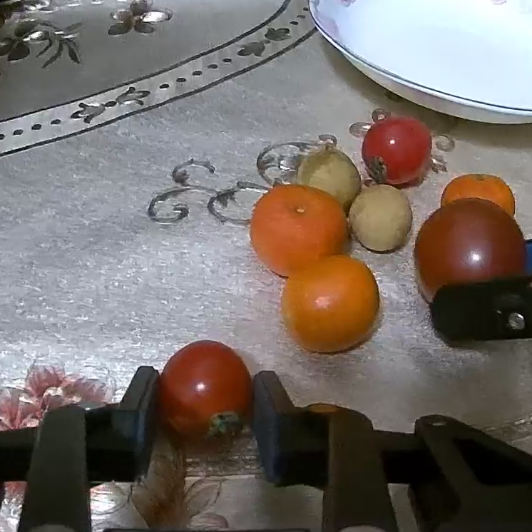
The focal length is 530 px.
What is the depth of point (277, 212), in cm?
18.0
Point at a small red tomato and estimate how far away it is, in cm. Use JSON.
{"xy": [207, 386], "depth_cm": 13.7}
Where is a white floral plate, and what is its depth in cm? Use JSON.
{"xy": [464, 41], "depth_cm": 27.7}
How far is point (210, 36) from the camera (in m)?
0.303
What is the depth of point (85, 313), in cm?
18.8
